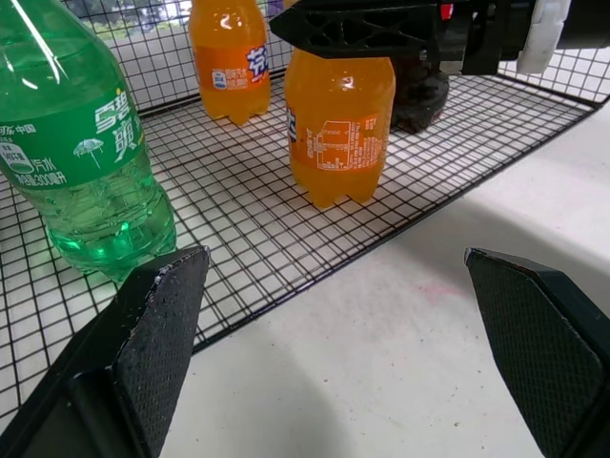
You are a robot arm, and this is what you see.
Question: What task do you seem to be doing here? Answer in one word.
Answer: Grasping

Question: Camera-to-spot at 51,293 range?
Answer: 20.0 cm

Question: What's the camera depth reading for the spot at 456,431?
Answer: 14.2 cm

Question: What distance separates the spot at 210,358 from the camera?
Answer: 16.9 cm

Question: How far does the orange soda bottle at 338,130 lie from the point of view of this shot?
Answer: 20.3 cm

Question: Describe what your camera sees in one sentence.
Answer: Several plastic soda bottles, one green, two orange and one dark, stand in a black wire mesh basket on a white surface, with black gripper fingers at the lower edges and another black mechanical arm or gripper reaching in at the top right.

